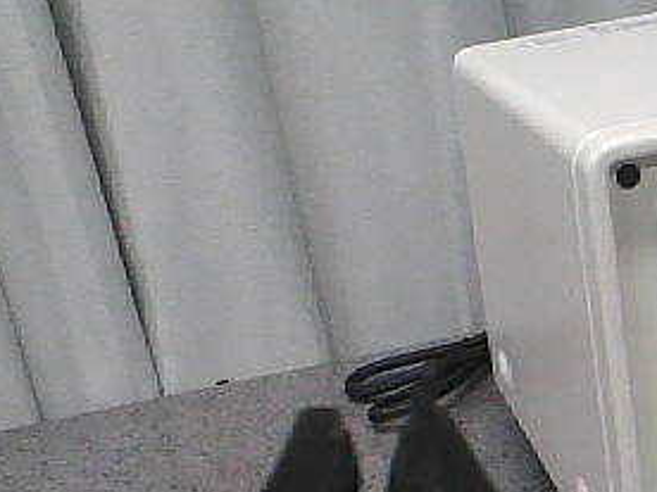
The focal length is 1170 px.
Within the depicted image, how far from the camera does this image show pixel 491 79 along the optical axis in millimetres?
473

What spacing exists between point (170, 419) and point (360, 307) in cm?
13.8

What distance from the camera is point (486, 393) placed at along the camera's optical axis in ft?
2.13

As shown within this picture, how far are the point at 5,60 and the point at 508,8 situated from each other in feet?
0.96

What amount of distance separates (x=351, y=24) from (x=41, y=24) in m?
0.18

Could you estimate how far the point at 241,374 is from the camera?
28.62 inches

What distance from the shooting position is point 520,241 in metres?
0.46

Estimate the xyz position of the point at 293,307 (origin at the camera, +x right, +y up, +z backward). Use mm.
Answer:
(-21, -37, -720)

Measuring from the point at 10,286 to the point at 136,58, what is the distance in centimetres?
15.9

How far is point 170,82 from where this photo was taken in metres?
0.66

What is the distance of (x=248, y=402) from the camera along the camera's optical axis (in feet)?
2.27

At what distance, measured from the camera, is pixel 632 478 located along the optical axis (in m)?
0.39

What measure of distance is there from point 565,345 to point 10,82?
36.9cm

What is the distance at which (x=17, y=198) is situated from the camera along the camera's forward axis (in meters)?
0.68

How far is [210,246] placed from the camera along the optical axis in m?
0.70

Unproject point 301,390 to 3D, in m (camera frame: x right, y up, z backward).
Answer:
(-0.016, -0.084, -0.694)

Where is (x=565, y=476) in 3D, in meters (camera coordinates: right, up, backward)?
(0.092, -0.089, -0.462)

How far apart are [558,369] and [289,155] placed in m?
0.31
